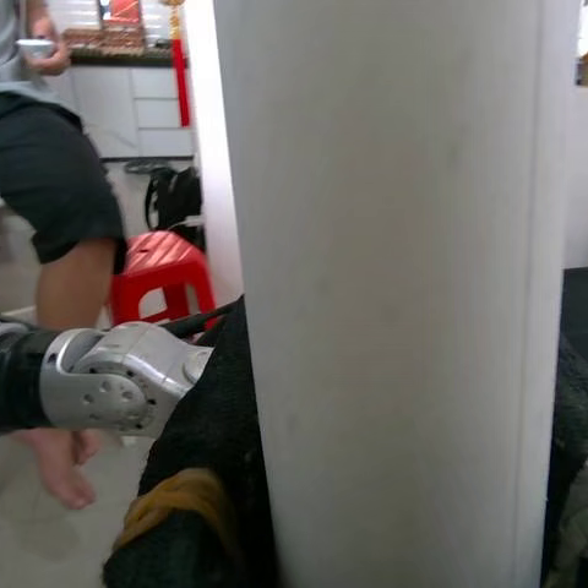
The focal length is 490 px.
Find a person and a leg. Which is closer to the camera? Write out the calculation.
Person: at (28, 146), depth ~ 92.9 cm
Leg: at (396, 283), depth ~ 5.7 cm
Comparison: 5.7 < 92.9
Answer: leg
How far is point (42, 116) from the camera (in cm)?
94.9
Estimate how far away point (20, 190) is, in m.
0.929
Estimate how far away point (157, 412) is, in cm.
25.3
